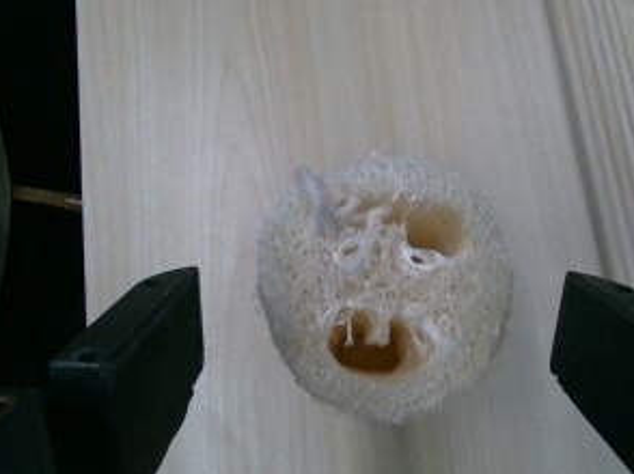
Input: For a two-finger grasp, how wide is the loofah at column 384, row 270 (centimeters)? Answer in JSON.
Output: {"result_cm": 5.7}
